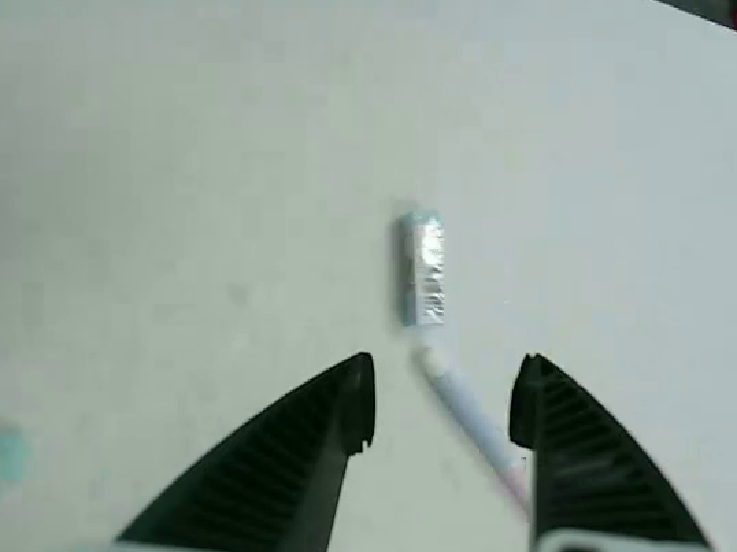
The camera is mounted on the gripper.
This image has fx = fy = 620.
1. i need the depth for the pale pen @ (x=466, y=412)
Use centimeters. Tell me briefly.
The range from the camera to the pale pen @ (x=466, y=412) is 31.7 centimeters.
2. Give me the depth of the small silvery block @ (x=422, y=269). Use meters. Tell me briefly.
In camera coordinates, the small silvery block @ (x=422, y=269) has a depth of 0.319 meters.
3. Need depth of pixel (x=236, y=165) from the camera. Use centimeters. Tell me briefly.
The z-distance from the camera to pixel (x=236, y=165) is 30.7 centimeters.
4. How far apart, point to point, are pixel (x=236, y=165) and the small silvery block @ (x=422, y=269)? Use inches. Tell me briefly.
Pixel (x=236, y=165) and the small silvery block @ (x=422, y=269) are 4.2 inches apart.
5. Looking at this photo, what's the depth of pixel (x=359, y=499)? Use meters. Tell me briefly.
The camera is separated from pixel (x=359, y=499) by 0.297 meters.
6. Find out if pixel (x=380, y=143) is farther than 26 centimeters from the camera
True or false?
true
